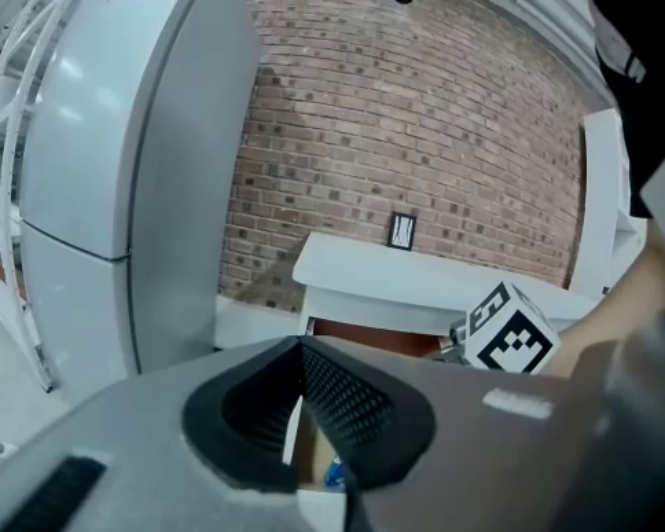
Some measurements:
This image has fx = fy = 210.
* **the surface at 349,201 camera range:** 839 mm
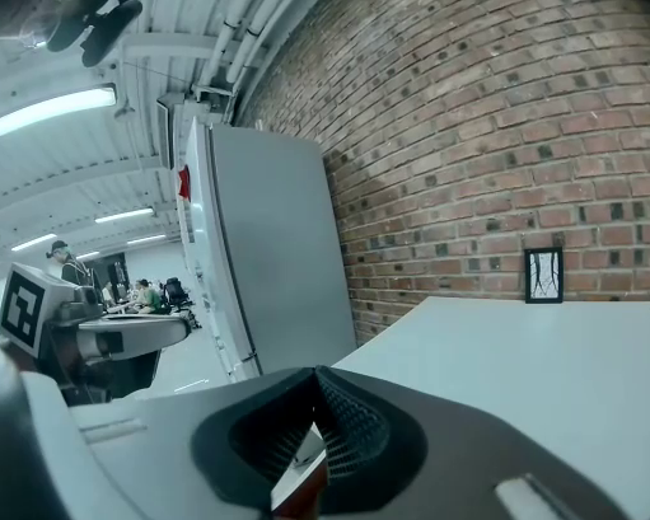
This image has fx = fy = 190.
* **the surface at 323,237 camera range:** 822 mm
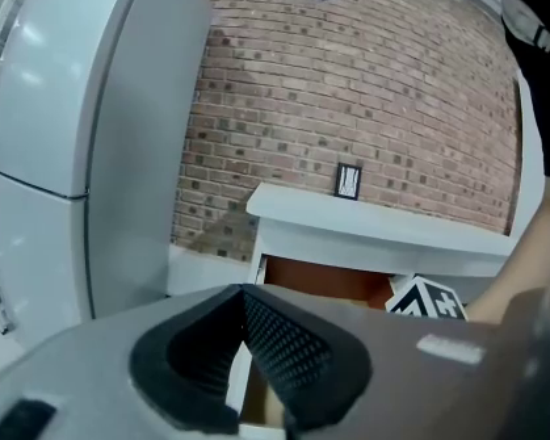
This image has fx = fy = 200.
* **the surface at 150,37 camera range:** 303 mm
